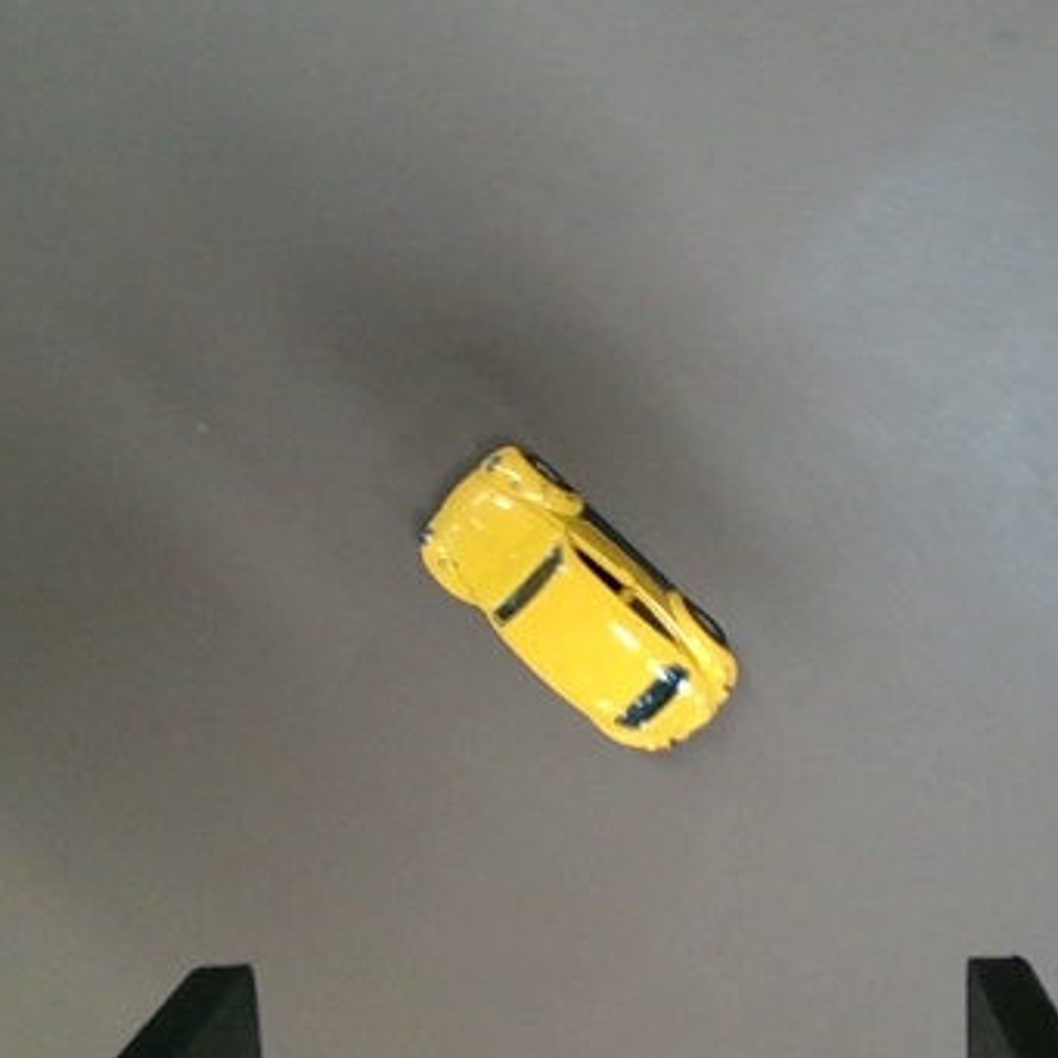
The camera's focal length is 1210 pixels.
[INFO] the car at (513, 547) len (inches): 4.0
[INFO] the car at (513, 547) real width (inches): 1.7
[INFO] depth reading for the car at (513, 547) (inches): 13.6
